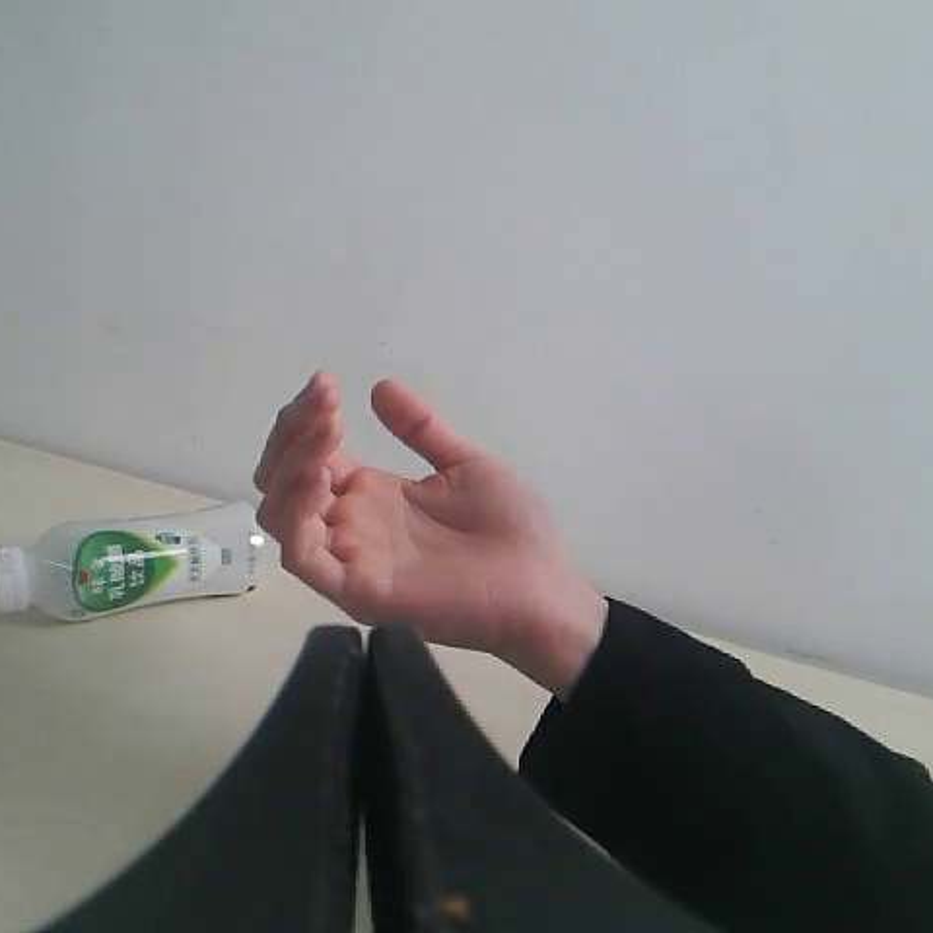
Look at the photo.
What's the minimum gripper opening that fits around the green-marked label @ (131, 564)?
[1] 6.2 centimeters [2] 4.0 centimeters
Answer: 1
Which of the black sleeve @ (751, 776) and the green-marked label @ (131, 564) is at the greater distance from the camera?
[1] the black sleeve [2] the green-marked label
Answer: 2
